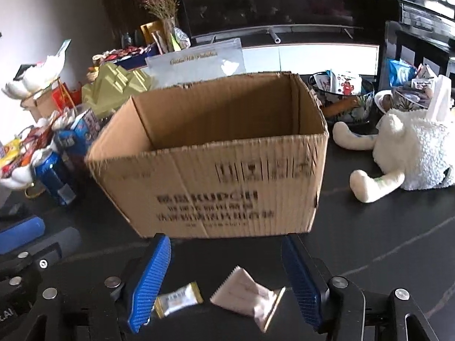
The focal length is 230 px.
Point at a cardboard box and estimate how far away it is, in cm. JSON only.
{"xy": [227, 156], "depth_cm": 18.3}
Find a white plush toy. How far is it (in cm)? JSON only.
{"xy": [421, 150], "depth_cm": 22.7}
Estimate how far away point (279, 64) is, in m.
1.219
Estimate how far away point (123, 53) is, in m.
1.272
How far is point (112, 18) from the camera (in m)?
1.313
